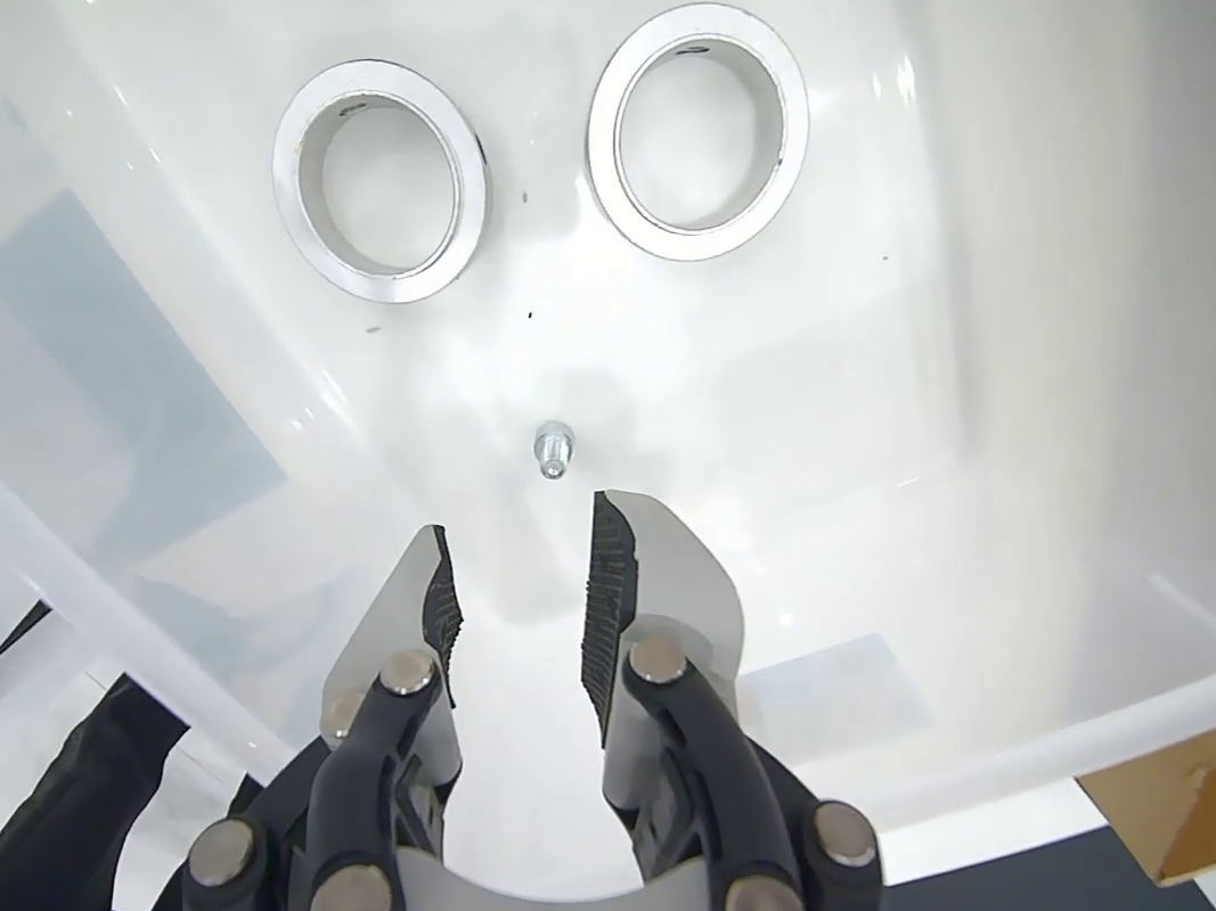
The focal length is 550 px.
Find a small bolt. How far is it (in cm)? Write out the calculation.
Location: (553, 451)
Endpoints: (553, 420), (553, 479)
Size in the image = 479 − 420 = 59 px
Actual size ≈ 1.8 cm
Depth = focal length × actual size ÷ size in the image = 550 × 1.8 ÷ 59 = 16.8 cm
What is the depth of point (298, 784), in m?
0.078
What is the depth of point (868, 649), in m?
0.144
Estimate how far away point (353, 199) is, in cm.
13.4
